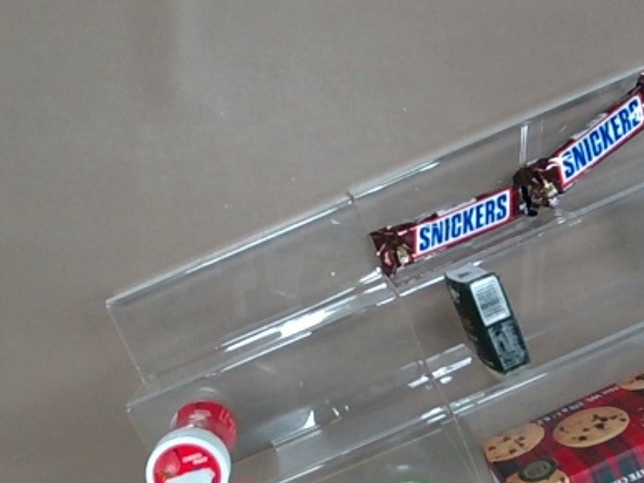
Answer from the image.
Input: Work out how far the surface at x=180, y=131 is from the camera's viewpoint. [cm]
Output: 57.3 centimetres or so.
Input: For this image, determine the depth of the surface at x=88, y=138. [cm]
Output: Estimated at 57.0 centimetres.
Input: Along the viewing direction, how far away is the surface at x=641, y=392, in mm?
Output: 406 millimetres.
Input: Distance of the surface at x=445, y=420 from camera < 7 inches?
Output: No.
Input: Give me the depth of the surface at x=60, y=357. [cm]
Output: 57.8 centimetres, roughly.
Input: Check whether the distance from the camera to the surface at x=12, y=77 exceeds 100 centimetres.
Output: No.
